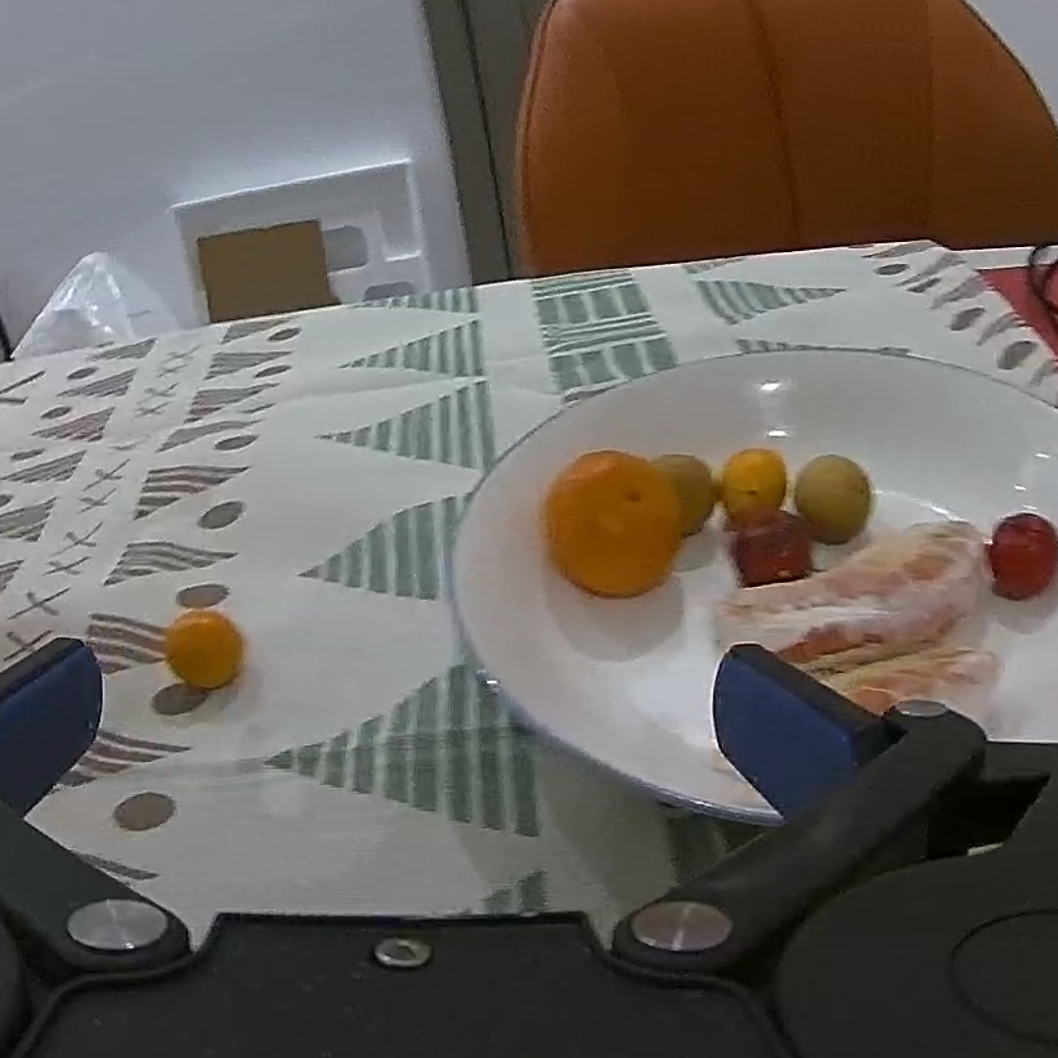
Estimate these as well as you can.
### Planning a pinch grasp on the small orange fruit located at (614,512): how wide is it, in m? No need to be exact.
Approximately 0.04 m.

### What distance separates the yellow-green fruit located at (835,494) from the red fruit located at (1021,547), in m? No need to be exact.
Approximately 0.06 m.

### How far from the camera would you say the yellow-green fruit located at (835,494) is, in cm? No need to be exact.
Approximately 27 cm.

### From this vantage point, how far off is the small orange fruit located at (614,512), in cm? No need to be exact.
Approximately 27 cm.

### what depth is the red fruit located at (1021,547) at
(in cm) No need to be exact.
Approximately 23 cm.

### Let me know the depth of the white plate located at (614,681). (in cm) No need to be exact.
Approximately 25 cm.

